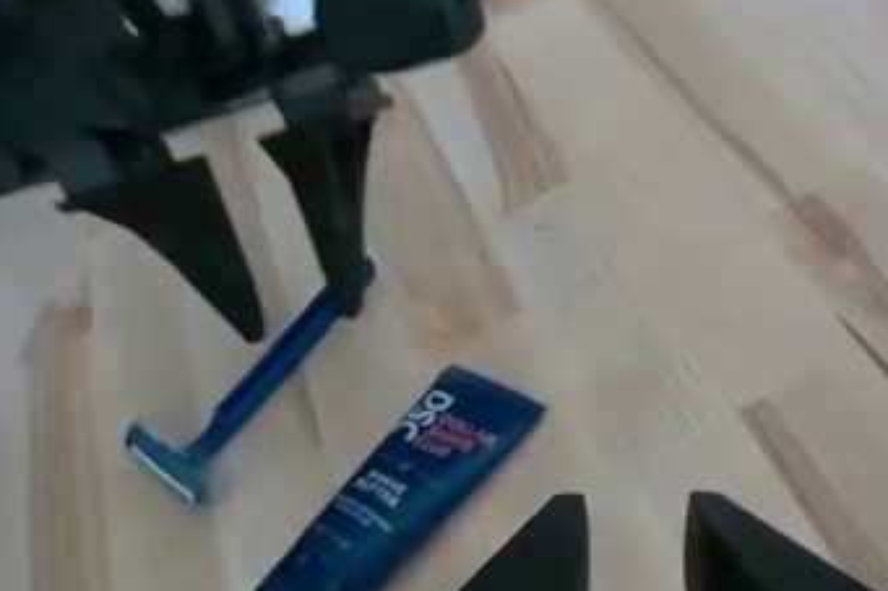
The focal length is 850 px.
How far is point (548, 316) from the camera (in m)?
0.31
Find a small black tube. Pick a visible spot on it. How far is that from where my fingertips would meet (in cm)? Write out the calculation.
Where the fingertips would meet: pixel (653, 540), depth ≈ 10.9 cm
Small black tube: pixel (399, 506), depth ≈ 26.0 cm
Ahead = object depth - fingertip depth = 26.0 - 10.9 = 15.1 cm
Right of the fingertips ≈ -6.3 cm
Down from the fingertips ≈ 1.5 cm
Total distance = sqrt(ahead^2 + right^2 + down^2) = sqrt(15.1^2 + (-6.3)^2 + 1.5^2) = 16.4 cm
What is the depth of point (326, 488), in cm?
29.6
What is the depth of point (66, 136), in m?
0.24
